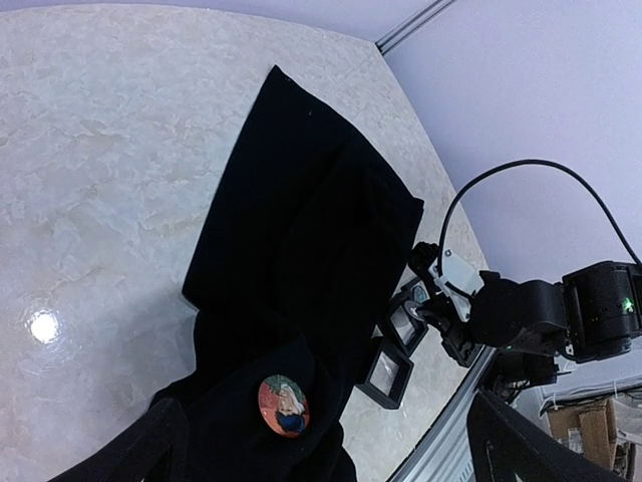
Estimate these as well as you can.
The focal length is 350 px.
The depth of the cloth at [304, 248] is 38.8cm.
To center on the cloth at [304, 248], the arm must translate left.
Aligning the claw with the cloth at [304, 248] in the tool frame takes 1.8cm to the left and 8.5cm down.
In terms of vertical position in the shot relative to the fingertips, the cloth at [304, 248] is further up.
